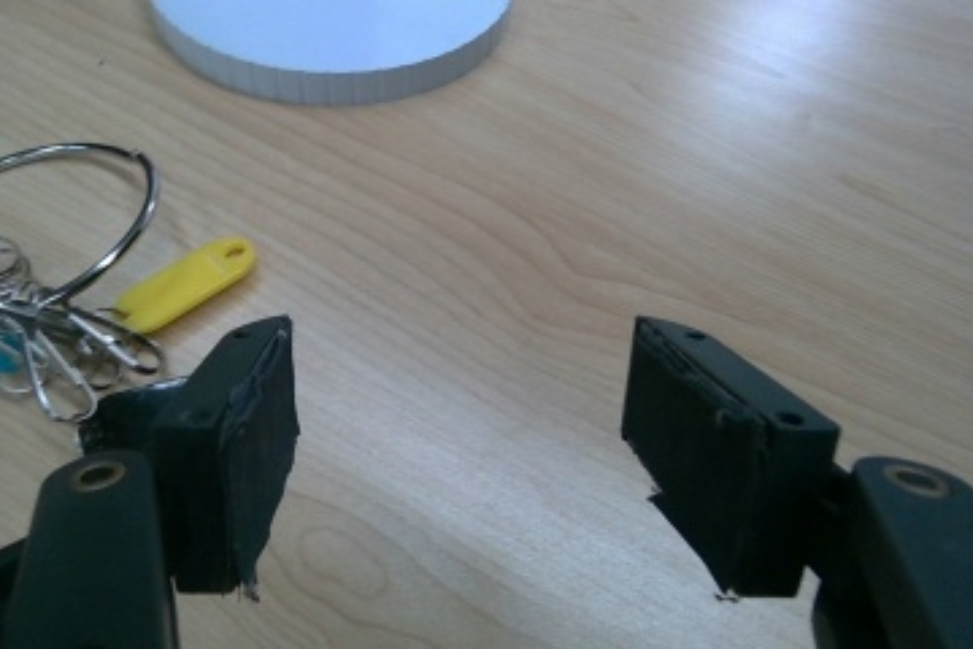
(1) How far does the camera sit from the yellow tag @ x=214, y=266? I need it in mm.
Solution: 188 mm.
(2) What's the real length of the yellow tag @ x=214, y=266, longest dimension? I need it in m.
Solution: 0.046 m.
